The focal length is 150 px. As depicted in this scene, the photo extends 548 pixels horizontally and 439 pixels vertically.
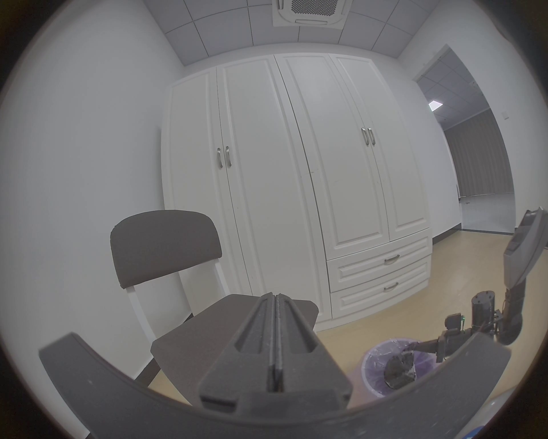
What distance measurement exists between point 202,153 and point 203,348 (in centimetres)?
81.5

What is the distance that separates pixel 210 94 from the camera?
2.250ft

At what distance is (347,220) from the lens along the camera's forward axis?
2.285 feet

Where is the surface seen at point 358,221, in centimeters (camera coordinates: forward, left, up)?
(69.6, -43.2, -0.9)

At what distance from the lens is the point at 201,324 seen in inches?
13.97

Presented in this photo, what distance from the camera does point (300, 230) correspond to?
0.701 meters

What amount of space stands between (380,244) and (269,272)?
62.3cm

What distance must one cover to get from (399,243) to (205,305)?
1.158 meters

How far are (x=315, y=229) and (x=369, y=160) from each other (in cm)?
48.7

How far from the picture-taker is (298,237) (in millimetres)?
702

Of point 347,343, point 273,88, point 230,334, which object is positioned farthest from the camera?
point 273,88

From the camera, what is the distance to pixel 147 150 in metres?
0.798

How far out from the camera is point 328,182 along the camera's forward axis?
0.692m

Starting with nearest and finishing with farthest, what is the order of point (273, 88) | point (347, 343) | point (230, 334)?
1. point (230, 334)
2. point (347, 343)
3. point (273, 88)

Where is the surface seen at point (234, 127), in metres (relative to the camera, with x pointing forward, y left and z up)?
(0.691, 0.209, 0.493)

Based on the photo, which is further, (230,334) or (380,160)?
(380,160)

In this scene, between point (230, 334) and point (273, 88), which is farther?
point (273, 88)

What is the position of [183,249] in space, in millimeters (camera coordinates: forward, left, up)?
(445, 303, -97)

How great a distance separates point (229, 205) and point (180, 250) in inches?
13.11

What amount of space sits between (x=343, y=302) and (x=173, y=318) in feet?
3.571

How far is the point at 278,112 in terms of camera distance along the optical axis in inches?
26.93

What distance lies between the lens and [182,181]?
2.308 ft
